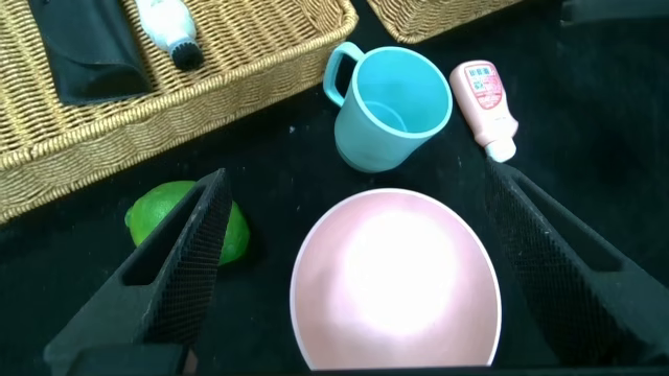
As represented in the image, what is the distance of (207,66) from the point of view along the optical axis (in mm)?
321

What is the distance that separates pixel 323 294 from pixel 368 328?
49 mm

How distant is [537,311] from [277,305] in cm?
21.8

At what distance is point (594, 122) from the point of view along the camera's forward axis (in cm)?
41.7

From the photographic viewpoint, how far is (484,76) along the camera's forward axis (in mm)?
366

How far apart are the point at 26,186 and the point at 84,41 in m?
0.119

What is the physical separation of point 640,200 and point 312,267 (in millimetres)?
402

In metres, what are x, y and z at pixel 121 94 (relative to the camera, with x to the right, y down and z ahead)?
(-0.177, -0.079, 0.287)

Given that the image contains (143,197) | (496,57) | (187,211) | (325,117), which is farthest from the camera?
(496,57)

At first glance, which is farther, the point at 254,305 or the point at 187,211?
the point at 254,305

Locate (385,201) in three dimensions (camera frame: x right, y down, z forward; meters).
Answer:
(0.043, 0.011, 0.256)

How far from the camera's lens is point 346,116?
27.2 centimetres

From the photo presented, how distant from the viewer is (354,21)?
0.991 feet

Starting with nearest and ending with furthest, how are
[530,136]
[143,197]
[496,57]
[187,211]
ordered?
[187,211]
[143,197]
[530,136]
[496,57]

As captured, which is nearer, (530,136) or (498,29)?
(530,136)

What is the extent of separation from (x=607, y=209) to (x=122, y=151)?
0.492 m

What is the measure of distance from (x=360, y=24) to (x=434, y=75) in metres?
0.164

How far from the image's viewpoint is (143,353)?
0.059 metres

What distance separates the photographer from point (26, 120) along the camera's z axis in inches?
10.79

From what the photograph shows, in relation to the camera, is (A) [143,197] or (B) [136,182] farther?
(B) [136,182]

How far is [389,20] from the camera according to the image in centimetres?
38.7

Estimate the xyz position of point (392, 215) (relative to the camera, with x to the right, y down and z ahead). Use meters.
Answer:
(0.052, 0.023, 0.271)

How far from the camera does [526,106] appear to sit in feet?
1.324
